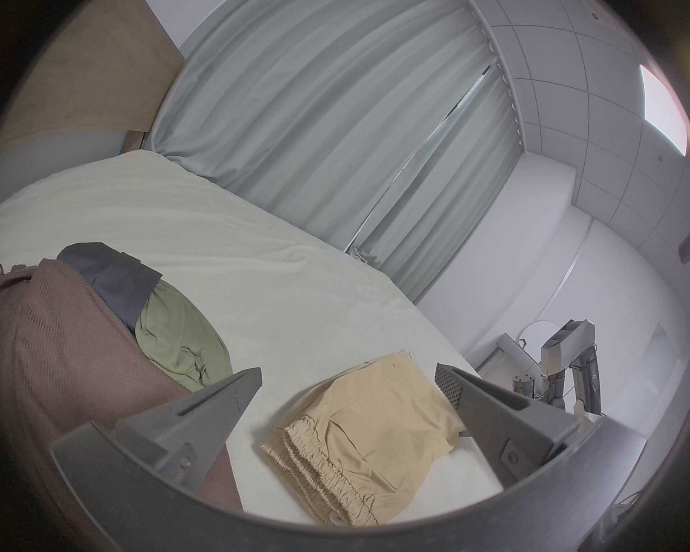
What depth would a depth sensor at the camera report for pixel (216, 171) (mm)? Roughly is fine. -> 755 mm.
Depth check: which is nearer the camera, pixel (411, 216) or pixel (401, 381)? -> Pixel (401, 381).
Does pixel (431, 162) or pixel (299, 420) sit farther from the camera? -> Pixel (431, 162).
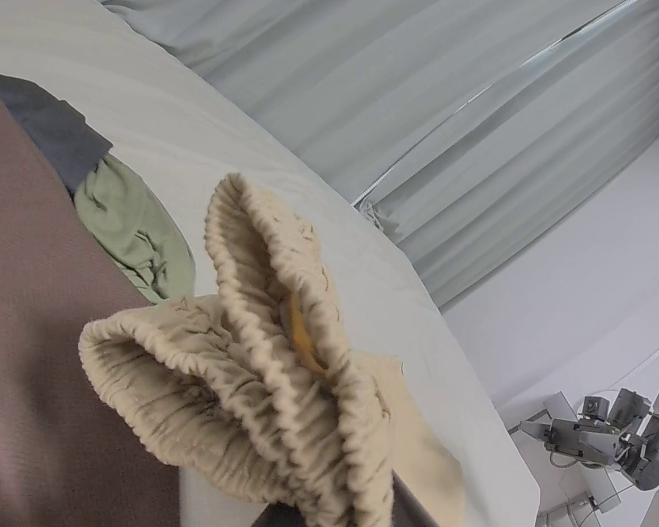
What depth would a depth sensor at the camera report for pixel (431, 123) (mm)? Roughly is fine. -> 1266 mm.
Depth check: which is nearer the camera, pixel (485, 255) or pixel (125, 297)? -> Pixel (125, 297).
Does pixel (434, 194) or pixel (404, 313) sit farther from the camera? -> Pixel (434, 194).
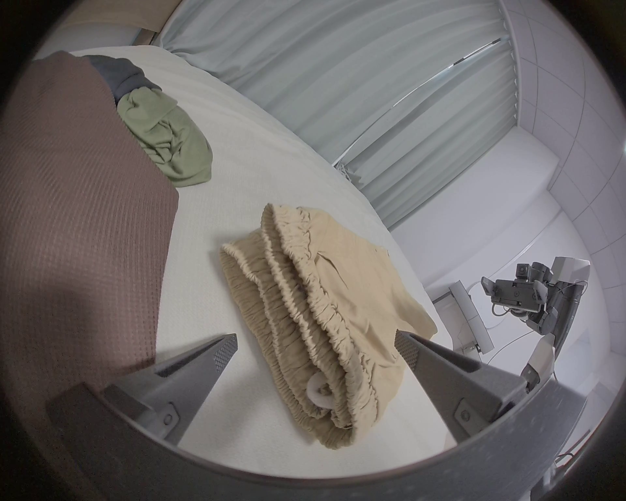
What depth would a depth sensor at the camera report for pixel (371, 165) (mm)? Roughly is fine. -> 1330 mm.
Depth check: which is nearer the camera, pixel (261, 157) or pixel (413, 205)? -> Pixel (261, 157).
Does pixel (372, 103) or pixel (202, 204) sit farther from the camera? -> Pixel (372, 103).
